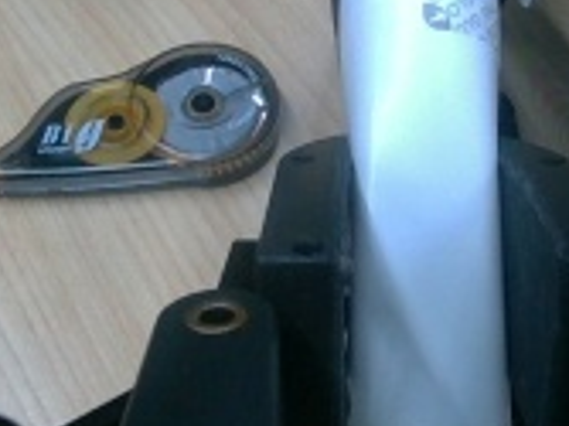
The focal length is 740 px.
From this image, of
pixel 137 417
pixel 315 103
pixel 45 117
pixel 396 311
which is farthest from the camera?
pixel 315 103

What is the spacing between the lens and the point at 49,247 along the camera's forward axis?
0.23m

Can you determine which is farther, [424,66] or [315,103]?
[315,103]

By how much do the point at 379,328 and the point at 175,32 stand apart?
0.20 m

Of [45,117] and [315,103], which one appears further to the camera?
[315,103]

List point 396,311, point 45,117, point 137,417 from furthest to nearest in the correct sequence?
point 45,117, point 396,311, point 137,417

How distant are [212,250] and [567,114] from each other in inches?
5.22

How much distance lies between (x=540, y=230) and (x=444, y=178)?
0.02 meters

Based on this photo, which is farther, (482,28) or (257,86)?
(257,86)

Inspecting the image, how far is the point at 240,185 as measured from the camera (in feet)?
0.78

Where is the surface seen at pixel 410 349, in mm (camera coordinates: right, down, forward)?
(16, 17, 92)

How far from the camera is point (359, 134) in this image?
103 millimetres

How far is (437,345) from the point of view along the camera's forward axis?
0.09 m

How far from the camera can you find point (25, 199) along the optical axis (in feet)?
0.77

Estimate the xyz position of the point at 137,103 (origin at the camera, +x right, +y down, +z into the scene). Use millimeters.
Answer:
(-45, -34, 234)

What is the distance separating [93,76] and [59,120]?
0.104ft

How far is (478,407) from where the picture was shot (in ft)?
0.30

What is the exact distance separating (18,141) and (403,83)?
0.523ft

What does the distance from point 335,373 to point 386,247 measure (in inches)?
0.82

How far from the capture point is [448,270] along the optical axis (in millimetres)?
93

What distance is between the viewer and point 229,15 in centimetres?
27.3

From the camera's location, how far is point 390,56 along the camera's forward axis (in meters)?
0.10

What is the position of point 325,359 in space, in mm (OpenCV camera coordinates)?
(5, 15, 79)
